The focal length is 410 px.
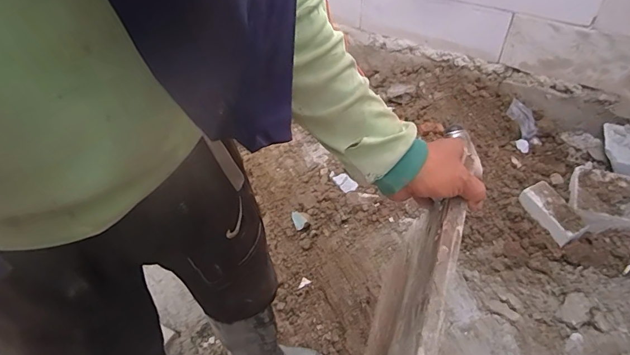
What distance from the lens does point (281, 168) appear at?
54.54 inches

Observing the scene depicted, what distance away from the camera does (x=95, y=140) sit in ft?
0.93

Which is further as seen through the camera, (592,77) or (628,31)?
(592,77)

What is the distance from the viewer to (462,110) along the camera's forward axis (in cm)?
154.3

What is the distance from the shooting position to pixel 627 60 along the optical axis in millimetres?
1330

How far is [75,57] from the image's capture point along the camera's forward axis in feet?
0.79

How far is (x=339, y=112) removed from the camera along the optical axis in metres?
0.40

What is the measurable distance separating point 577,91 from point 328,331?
49.16 inches

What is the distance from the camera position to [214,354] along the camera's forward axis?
3.724 ft

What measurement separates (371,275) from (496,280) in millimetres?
315

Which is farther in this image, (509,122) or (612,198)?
(509,122)

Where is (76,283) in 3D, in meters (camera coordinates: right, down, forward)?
(-0.240, 0.108, 0.435)

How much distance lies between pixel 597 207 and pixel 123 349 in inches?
52.22

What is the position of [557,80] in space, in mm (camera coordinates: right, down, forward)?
(908, -360, 1484)

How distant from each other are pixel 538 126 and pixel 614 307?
803mm

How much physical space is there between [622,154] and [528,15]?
0.59 meters

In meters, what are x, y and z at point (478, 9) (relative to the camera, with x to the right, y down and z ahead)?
(0.602, -0.612, 1.488)

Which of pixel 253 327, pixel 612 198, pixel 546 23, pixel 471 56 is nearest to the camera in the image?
pixel 253 327

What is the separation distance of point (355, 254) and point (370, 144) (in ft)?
2.60

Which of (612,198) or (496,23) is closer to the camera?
(612,198)

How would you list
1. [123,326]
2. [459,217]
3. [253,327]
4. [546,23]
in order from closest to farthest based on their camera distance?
[459,217]
[123,326]
[253,327]
[546,23]

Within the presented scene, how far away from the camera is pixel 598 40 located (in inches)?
53.01

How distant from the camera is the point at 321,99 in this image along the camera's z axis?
15.49 inches
